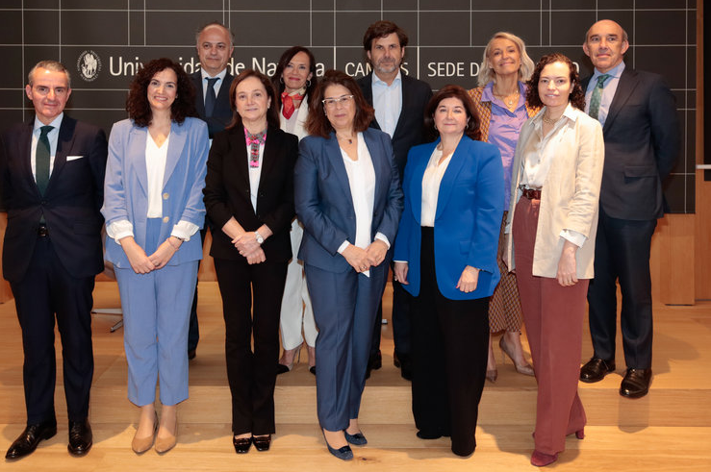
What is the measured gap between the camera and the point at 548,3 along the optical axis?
5721mm

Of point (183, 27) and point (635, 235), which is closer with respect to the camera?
point (635, 235)

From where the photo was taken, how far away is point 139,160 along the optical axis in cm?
330

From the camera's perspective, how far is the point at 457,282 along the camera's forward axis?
3.27 m

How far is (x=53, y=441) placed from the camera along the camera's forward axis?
354 cm

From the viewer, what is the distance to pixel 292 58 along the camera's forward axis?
3.81 meters

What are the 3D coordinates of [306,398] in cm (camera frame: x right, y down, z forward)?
(-25, 82, 378)

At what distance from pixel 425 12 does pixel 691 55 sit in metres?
2.03

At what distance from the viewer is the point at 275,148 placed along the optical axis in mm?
3320

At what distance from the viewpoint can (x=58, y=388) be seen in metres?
3.82

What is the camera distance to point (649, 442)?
365 cm

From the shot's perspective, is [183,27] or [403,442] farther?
[183,27]

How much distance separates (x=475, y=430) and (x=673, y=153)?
1665 millimetres

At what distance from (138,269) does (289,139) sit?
88 centimetres

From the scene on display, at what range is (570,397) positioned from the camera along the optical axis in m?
3.40

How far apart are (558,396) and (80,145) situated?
95.0 inches

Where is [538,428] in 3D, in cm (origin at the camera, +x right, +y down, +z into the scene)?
(82, 87, 342)

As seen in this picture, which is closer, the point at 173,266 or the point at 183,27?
the point at 173,266

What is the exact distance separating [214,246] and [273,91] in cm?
74

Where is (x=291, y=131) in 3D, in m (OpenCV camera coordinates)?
(-0.33, -0.54, 3.86)

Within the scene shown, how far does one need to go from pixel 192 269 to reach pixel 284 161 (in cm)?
65
